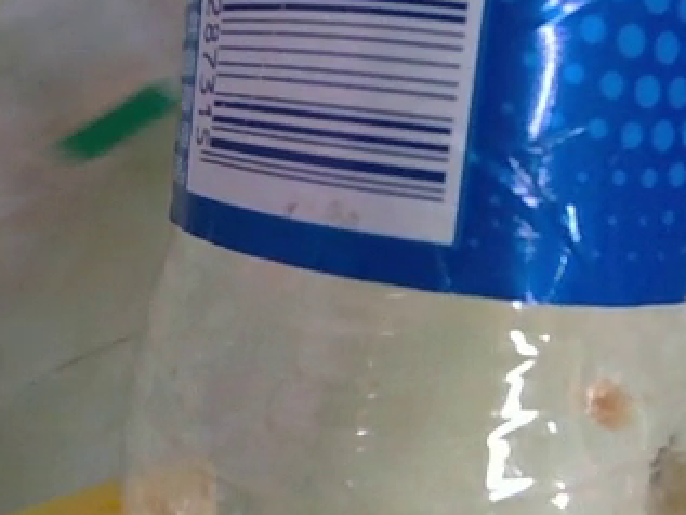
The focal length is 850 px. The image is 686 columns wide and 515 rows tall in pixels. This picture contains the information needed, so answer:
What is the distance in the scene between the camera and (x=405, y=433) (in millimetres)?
66

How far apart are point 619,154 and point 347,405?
0.094ft

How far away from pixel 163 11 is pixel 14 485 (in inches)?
4.79

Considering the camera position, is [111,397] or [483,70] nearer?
[483,70]

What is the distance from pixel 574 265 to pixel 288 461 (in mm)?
27

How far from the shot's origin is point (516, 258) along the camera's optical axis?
6.4 cm

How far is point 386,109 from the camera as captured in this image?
2.50 inches

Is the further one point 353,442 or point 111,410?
point 111,410

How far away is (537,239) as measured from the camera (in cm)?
6.3

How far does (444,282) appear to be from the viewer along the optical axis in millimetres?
65

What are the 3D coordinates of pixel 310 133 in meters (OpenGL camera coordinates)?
(-0.002, 0.010, -0.066)

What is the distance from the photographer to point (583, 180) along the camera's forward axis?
0.06 m

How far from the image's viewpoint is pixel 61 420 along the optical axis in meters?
0.21

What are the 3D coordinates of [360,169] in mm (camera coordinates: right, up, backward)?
(1, 7, -65)

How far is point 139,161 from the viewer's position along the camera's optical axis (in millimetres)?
218

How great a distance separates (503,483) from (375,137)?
0.03m

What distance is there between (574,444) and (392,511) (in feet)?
0.05

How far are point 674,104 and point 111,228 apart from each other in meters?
0.17

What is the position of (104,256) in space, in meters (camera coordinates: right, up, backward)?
(-0.058, 0.001, -0.217)

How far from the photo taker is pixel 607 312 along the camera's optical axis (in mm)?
65

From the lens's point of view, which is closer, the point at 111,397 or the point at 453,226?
the point at 453,226
